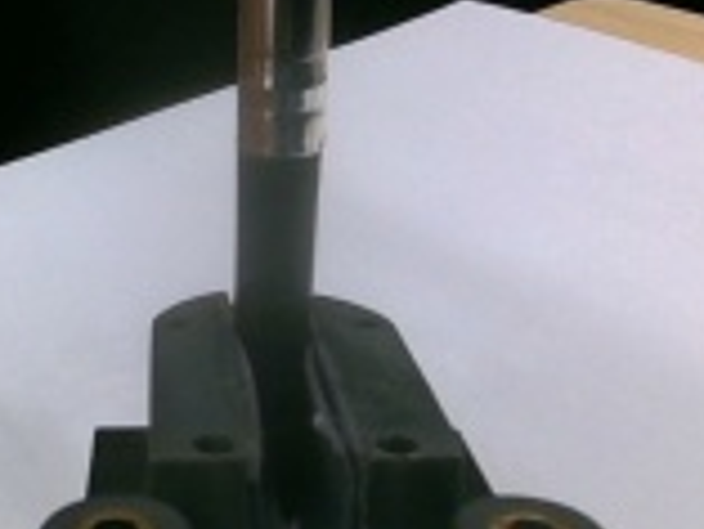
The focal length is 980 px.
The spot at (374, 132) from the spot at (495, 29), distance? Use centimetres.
Best guess: 13.2 centimetres.

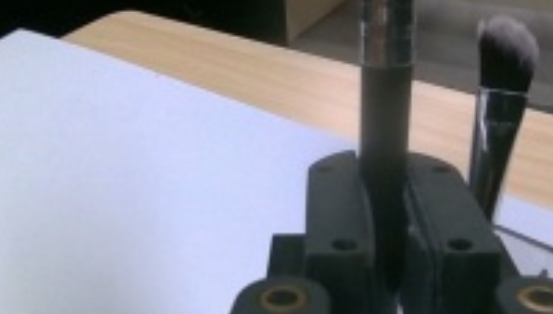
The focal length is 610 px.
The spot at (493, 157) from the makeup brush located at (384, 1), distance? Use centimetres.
Best guess: 3.4 centimetres.

